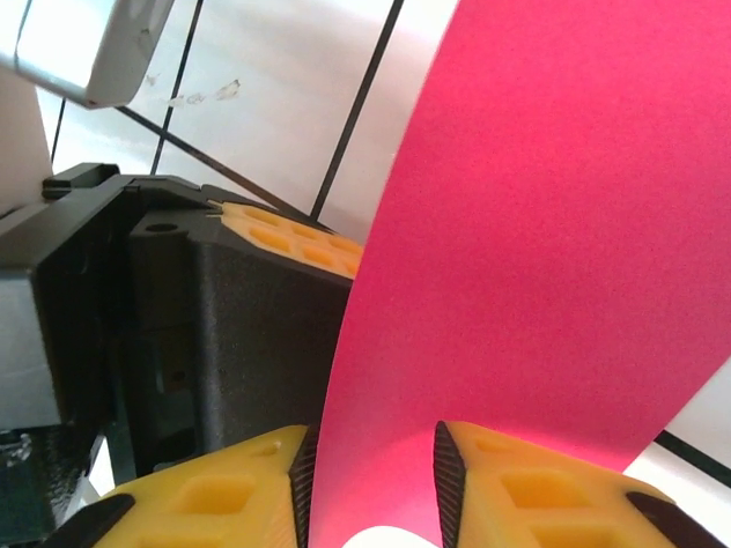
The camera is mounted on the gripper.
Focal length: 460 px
Query: What's the range from the camera to the spot at pixel <292, 454>?
(A) 78 mm
(B) 148 mm
Result: A
Query: Need depth of the spot at pixel <702, 391> from the camera.
(A) 105 mm
(B) 178 mm
Result: A
Query: Compute the depth of the spot at pixel <119, 354> in camera coordinates.
(A) 144 mm
(B) 90 mm
Result: B
Query: ok so the spot at pixel <293, 476> and the spot at pixel <244, 95>, which one is further away from the camera in this shot
(A) the spot at pixel <293, 476>
(B) the spot at pixel <244, 95>
Result: B
Query: what is distance of the spot at pixel <229, 104> to the camera
(A) 189 mm
(B) 349 mm
(C) 102 mm
Result: A
